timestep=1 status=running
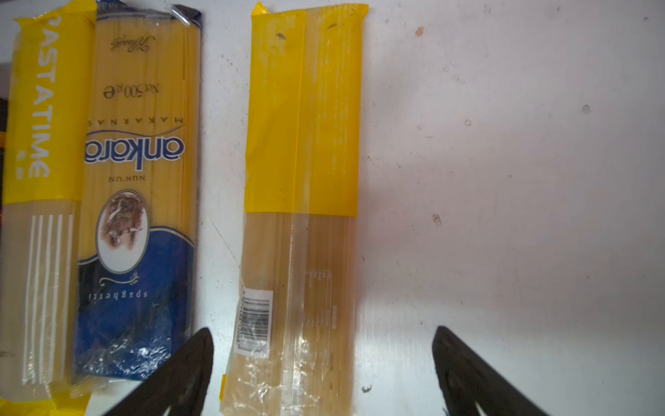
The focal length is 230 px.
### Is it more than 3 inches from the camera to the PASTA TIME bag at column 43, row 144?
yes

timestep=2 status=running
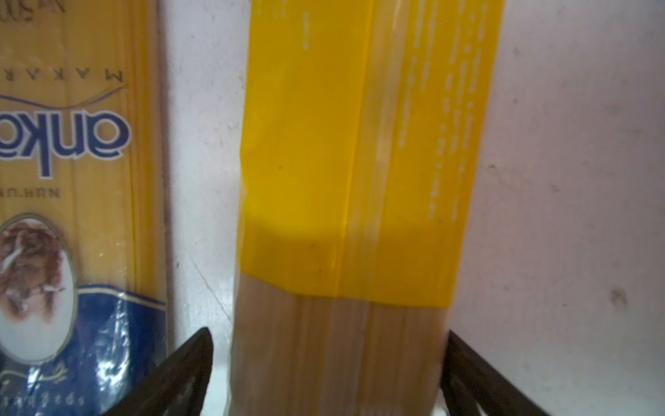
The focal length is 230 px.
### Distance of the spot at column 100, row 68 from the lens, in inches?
3.5 inches

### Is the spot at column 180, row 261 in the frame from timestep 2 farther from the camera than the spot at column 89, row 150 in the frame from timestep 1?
no

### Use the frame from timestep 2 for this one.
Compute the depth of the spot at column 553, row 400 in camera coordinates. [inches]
3.6 inches

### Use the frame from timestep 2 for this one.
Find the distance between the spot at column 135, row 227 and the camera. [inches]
3.7 inches

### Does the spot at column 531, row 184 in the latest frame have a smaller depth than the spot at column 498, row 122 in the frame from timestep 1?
yes

